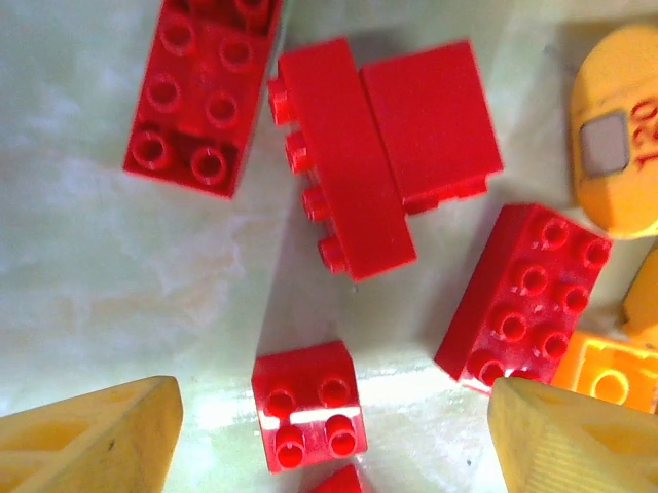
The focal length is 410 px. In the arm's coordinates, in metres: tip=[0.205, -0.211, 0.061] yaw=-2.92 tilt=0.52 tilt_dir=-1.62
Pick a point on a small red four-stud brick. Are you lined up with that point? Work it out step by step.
Small red four-stud brick: pixel (306, 404)
Going straight down, the gripper lands at: (314, 329)
Gap right in the image ~ -0.004 m
Gap up in the image ~ -0.019 m
Image right, in the arm's axes = (cos(yaw), sin(yaw)) = (cos(-2.92), sin(-2.92)) = (-0.976, -0.220)
Image up, in the arm's axes = (-sin(yaw), cos(yaw)) = (0.220, -0.976)
Move = gap right * image right + gap up * image up = -0.004 * (-0.976, -0.220) + (-0.019) * (0.220, -0.976) = (0.000, 0.019) m
Goal = tip + move = (0.205, -0.211) + (0.000, 0.019) = (0.205, -0.192) m
Distance to move = sqrt(0.000**2 + 0.019**2) = 0.019 m
Lined up (within 0.02 m)? 0.019 < 0.02, so yes
